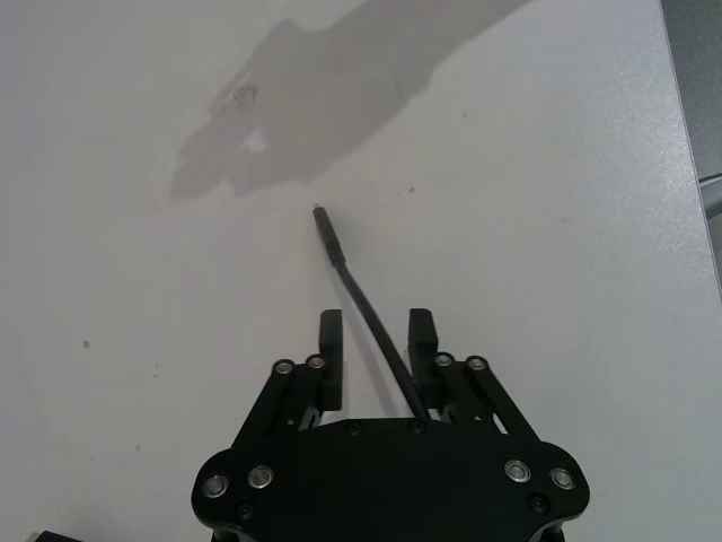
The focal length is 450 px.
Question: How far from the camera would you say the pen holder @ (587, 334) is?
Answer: I can't spot any pen holder.

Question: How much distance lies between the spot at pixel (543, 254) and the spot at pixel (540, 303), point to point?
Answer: 0.024 metres

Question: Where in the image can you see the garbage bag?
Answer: This photo doesn't show any garbage bag.

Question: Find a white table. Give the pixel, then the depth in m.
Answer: (587, 203), 0.213 metres

